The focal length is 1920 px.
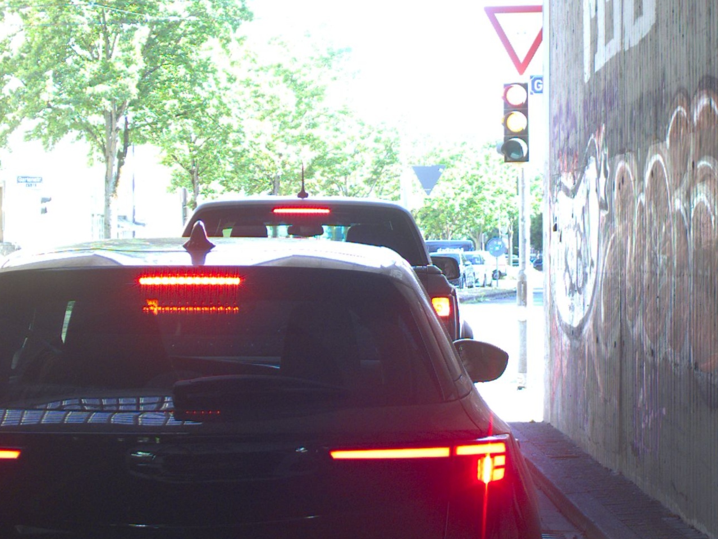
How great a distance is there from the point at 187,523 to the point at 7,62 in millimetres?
52841

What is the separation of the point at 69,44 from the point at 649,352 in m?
44.5

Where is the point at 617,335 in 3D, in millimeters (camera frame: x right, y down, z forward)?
(1706, 432, 12696)

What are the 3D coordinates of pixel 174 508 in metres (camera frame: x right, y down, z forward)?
(-0.41, 0.53, 4.30)

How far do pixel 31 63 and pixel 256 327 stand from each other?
171 ft

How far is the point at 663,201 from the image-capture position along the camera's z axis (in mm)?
10947

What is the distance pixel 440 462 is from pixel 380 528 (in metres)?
0.20

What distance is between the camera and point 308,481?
435cm

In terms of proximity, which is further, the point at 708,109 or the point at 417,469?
the point at 708,109

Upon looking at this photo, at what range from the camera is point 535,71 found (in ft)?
64.4

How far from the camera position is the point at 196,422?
14.7ft

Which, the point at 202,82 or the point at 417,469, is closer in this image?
the point at 417,469

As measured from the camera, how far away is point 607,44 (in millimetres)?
13171

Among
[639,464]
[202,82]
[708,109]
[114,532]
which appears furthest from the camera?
[202,82]

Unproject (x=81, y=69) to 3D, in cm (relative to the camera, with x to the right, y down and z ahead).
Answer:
(-785, -559, 5438)

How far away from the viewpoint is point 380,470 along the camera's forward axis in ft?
14.3

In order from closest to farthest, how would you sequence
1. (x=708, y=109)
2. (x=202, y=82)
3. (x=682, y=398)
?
(x=708, y=109) < (x=682, y=398) < (x=202, y=82)

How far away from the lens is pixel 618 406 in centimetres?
1266

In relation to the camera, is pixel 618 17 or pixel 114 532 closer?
pixel 114 532

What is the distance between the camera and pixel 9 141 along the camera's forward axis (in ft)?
192

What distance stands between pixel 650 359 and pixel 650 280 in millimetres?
469

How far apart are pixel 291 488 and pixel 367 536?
8.5 inches

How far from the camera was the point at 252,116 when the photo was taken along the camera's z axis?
201 feet
